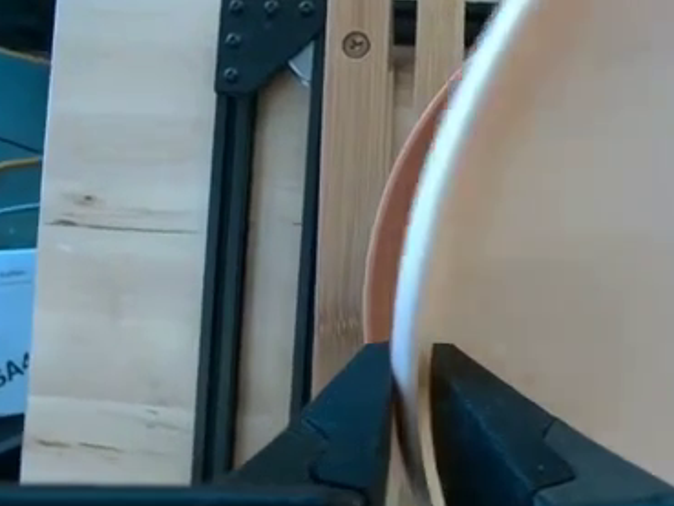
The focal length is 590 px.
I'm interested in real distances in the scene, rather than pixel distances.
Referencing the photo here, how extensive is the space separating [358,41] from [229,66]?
0.578 feet

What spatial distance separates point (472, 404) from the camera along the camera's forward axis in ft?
0.254

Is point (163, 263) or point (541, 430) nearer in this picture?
point (541, 430)

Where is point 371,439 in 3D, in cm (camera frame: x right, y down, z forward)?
(0.4, 2.2, 6.8)

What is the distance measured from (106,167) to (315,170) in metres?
0.133

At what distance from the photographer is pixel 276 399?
1.168 ft

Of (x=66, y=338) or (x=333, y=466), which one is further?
(x=66, y=338)

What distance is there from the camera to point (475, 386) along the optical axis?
84 millimetres

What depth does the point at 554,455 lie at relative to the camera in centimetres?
6.4

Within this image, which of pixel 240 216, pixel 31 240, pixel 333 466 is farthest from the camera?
pixel 31 240

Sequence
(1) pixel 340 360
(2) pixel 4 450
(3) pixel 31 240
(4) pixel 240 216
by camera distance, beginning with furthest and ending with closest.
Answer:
1. (3) pixel 31 240
2. (2) pixel 4 450
3. (4) pixel 240 216
4. (1) pixel 340 360

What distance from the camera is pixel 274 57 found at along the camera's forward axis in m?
0.345

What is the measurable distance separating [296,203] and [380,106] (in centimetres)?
17.6

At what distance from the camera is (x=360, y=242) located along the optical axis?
0.618 feet

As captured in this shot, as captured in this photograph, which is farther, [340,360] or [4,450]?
[4,450]

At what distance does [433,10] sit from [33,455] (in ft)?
1.151

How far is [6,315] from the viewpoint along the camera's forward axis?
44.67 inches

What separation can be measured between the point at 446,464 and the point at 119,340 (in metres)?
0.320

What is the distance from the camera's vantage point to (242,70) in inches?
13.68

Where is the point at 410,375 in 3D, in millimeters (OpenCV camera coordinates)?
(13, 21, 102)

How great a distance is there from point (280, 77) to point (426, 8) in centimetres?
18.6

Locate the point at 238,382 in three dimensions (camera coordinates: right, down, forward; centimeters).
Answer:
(-5.9, 7.9, 35.9)

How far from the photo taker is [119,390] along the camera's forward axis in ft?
1.205
